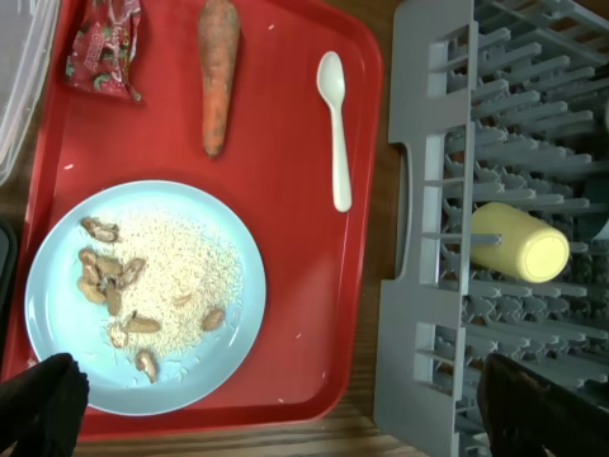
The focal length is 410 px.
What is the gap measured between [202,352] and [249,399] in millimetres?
68

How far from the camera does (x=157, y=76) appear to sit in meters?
0.340

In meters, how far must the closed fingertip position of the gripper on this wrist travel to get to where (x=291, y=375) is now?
0.322

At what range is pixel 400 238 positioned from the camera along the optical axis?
0.455 meters

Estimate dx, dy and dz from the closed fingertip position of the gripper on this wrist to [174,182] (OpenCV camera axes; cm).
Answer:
(-9.9, -7.1, 23.1)

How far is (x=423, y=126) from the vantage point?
16.61 inches

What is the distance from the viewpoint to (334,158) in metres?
0.420

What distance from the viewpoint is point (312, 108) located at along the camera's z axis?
0.416 meters

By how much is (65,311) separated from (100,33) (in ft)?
0.693

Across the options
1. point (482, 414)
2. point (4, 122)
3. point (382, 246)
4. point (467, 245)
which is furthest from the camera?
point (382, 246)

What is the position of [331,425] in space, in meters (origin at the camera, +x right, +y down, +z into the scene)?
(0.027, 0.202, 0.422)

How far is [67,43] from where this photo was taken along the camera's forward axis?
29.5 centimetres

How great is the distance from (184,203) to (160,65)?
120mm

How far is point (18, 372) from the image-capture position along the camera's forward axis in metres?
0.281

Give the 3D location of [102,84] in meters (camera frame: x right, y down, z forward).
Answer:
(-0.150, -0.106, 0.295)

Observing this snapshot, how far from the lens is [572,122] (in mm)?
497

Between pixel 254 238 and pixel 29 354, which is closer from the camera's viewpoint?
pixel 29 354

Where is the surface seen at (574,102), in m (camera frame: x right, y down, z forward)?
(0.352, -0.165, 0.554)

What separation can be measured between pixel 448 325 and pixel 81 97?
1.209 feet

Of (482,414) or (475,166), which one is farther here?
(475,166)

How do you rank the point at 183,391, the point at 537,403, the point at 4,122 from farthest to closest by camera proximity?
the point at 183,391 > the point at 4,122 > the point at 537,403

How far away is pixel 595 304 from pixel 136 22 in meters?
0.664

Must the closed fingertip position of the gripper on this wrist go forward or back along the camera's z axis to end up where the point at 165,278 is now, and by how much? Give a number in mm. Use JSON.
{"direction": "forward", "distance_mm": 234}

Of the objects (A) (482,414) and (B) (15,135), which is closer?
(A) (482,414)

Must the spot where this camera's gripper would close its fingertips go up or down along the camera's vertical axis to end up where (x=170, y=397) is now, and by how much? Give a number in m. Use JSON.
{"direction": "down", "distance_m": 0.105}

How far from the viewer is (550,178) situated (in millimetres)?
532

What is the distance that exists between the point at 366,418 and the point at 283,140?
30.5cm
